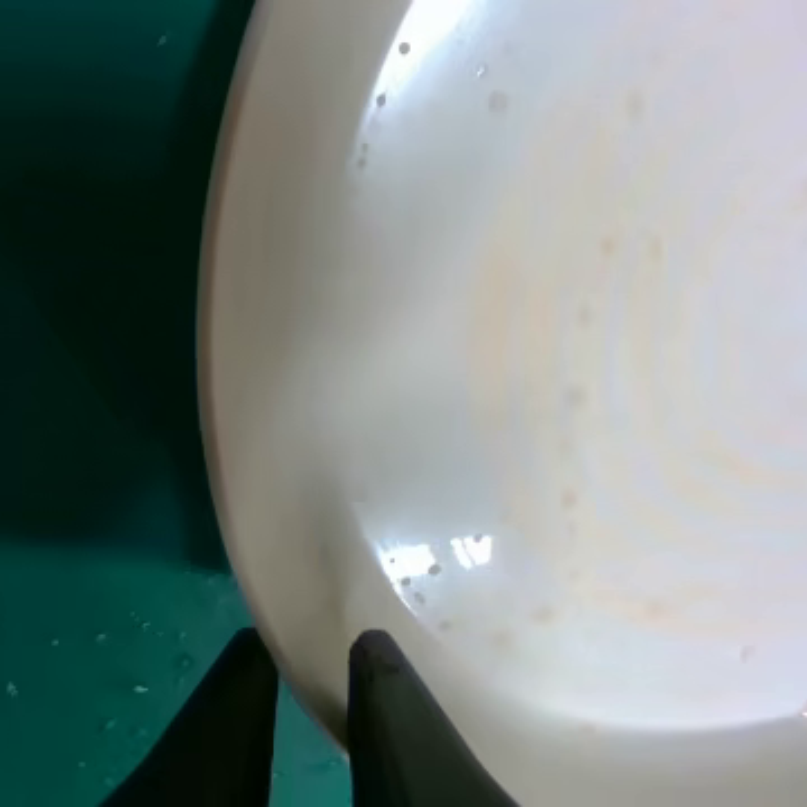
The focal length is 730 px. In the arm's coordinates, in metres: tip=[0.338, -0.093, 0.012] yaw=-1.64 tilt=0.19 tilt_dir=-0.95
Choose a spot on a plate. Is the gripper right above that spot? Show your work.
Plate: at (671, 281)
Going straight down, the gripper lands at: (290, 585)
Error right in the picture ≈ 0.051 m
Error up in the picture ≈ 0.048 m
Picture right, in the arm's axes = (cos(yaw), sin(yaw)) = (cos(-1.64), sin(-1.64)) = (-0.069, -0.998)
Picture up, in the arm's axes = (-sin(yaw), cos(yaw)) = (0.998, -0.069)
Move = error right × picture right + error up × picture up = 0.051 × (-0.069, -0.998) + 0.048 × (0.998, -0.069) = (0.044, -0.054) m
Target = tip + move = (0.338, -0.093) + (0.044, -0.054) = (0.382, -0.147) m
Length of the move = √(0.044² + (-0.054)²) = 0.070 m
Lined up (within 0.02 m)? 0.070 ≥ 0.02, so no
